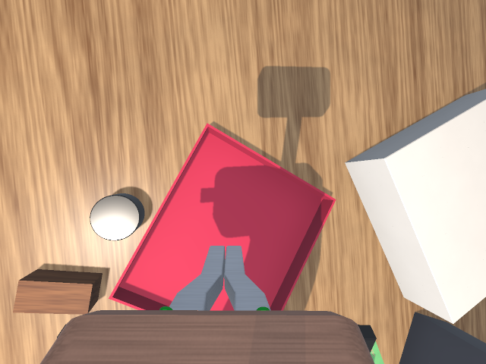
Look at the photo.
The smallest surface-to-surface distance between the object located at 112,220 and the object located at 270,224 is 0.9 cm.
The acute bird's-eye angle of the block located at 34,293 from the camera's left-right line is 9 deg.
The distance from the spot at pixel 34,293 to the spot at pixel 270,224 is 24.9 cm.
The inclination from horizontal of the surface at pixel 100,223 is 0 deg.
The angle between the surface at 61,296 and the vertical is 90 deg.
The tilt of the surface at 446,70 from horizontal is 0 deg.
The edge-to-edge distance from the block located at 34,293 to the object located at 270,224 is 1.6 cm.
